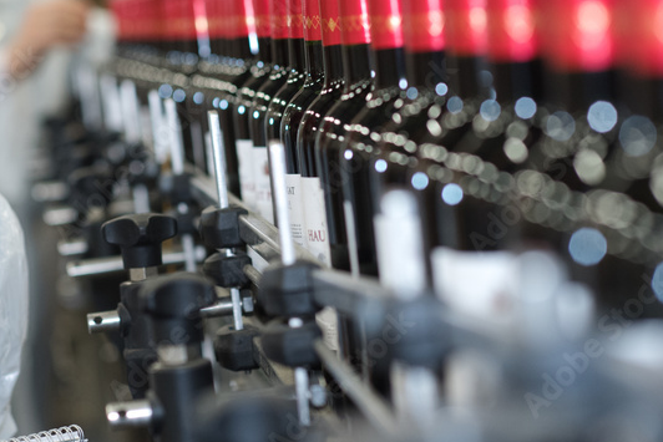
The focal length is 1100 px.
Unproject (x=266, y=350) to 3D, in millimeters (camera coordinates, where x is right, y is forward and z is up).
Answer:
(-42, 709, -83)

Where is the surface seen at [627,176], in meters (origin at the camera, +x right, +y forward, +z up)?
(0.16, 0.62, 0.03)

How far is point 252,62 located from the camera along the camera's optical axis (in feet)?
4.24

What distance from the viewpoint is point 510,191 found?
26.7 inches

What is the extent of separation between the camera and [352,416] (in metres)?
0.77

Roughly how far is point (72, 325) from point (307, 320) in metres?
3.33

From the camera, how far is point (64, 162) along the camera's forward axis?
1.93m

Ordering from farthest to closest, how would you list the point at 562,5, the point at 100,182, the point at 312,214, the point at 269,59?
the point at 100,182
the point at 269,59
the point at 312,214
the point at 562,5

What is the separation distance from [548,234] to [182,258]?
72 cm

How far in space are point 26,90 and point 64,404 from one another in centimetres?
126

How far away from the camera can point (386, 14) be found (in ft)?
2.78

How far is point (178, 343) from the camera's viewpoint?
729 millimetres

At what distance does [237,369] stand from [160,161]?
27.3 inches

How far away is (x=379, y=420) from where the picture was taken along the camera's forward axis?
2.17 feet

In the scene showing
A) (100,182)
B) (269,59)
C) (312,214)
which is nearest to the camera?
(312,214)

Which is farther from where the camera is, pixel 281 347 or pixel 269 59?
pixel 269 59

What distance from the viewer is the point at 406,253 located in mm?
739

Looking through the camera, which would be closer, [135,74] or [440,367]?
[440,367]

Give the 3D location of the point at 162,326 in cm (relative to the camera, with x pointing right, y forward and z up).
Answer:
(-11, 73, -7)

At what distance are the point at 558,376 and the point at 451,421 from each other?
0.21 feet

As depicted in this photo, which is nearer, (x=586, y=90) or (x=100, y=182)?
(x=586, y=90)

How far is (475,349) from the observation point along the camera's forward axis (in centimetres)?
60

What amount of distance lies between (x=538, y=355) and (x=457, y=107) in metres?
0.27
